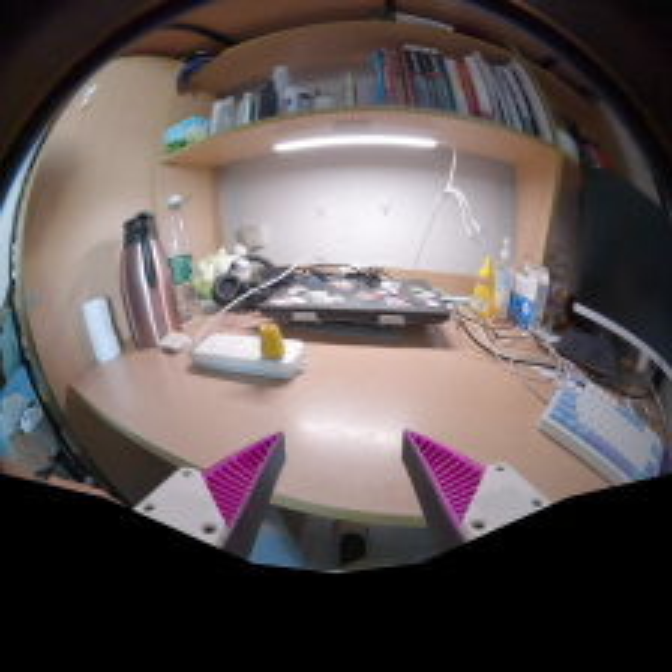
distance the steel flask @ (145, 286) and the yellow charger @ (274, 340)
A. 693 mm
B. 324 mm
C. 1482 mm
B.
Tell me the distance between the camera and the wooden desk @ (376, 400).
A. 32 mm
B. 325 mm
C. 69 mm
D. 149 mm
B.
Can you tell me which is farther away, the steel flask @ (145, 286) or the spot at (439, 508)?
A. the steel flask @ (145, 286)
B. the spot at (439, 508)
A.
which one closer to camera, the spot at (400, 220) or the spot at (391, 361)?
A. the spot at (391, 361)
B. the spot at (400, 220)
A.
Given the spot at (139, 469) and the yellow charger @ (274, 340), return the one farther from the camera.
A. the yellow charger @ (274, 340)
B. the spot at (139, 469)
B.
What is the distance between the camera and the white power strip @ (241, 358)?
A. 529 mm
B. 365 mm
B.
Guess how far the spot at (151, 277) is from the lens.
A. 37 mm
B. 177 mm
C. 387 mm
D. 81 mm
C.
